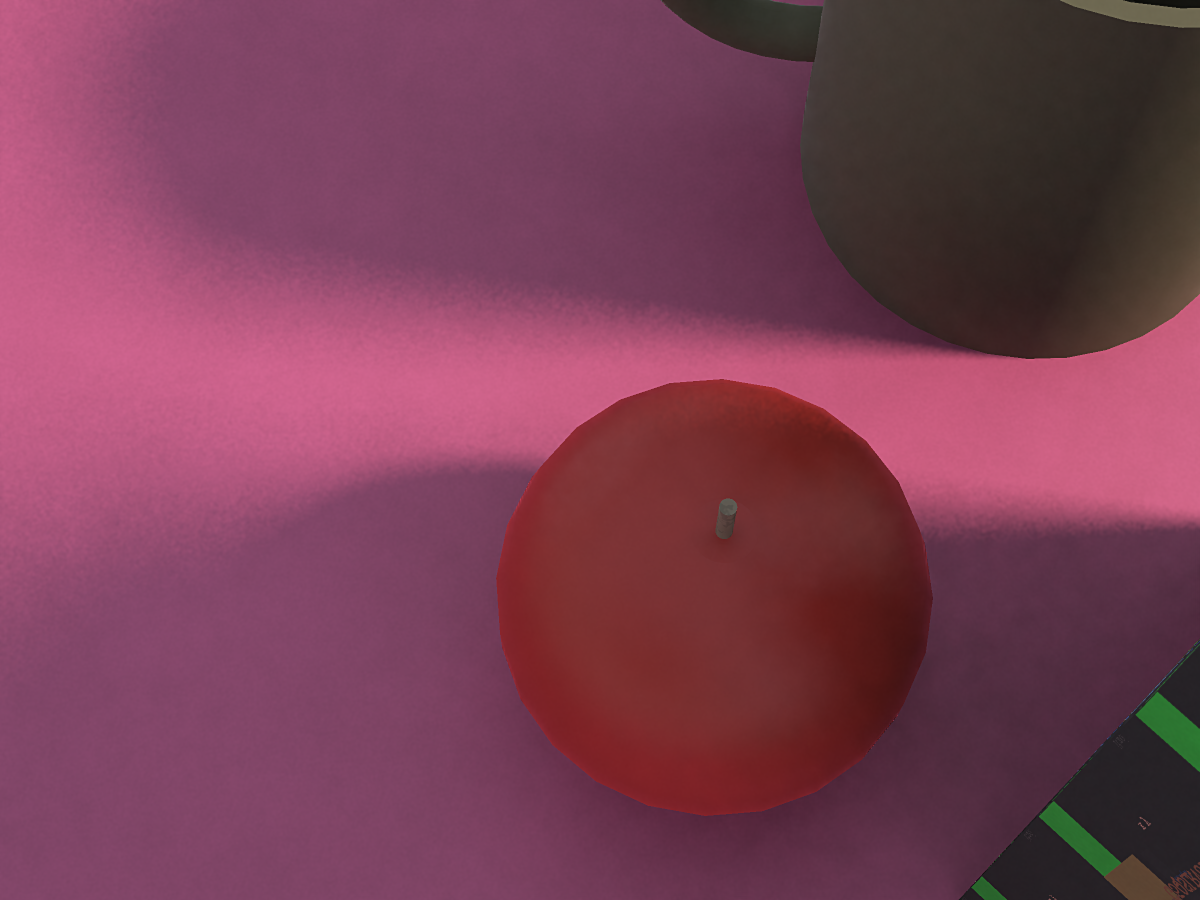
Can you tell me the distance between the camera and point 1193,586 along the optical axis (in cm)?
37.1

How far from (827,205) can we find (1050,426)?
5.6cm

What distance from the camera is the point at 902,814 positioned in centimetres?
35.6

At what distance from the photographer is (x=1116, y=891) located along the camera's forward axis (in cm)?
28.4

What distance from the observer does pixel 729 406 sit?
32.1 cm

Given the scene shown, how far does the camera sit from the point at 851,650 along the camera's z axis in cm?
31.0

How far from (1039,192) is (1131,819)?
0.362 ft

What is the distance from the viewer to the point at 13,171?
0.399 metres

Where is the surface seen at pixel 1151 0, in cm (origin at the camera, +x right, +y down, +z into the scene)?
(10.4, -8.5, 40.5)

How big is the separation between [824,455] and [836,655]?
1.19 inches

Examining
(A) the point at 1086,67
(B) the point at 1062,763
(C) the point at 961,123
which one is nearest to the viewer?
(A) the point at 1086,67

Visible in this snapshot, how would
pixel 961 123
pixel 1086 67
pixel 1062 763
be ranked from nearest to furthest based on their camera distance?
pixel 1086 67 < pixel 961 123 < pixel 1062 763

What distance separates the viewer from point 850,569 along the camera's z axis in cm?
31.0

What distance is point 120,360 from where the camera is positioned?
1.265ft

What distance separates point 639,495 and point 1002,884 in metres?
0.081

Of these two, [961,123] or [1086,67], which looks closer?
[1086,67]

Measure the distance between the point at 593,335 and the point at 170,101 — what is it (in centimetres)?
9.3

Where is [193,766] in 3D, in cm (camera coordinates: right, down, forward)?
(-6.8, 5.3, 35.9)

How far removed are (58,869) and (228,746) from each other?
34 mm

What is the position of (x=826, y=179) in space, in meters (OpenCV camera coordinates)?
(0.040, -0.048, 0.380)

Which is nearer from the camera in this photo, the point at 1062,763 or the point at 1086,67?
the point at 1086,67

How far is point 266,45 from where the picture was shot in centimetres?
40.9
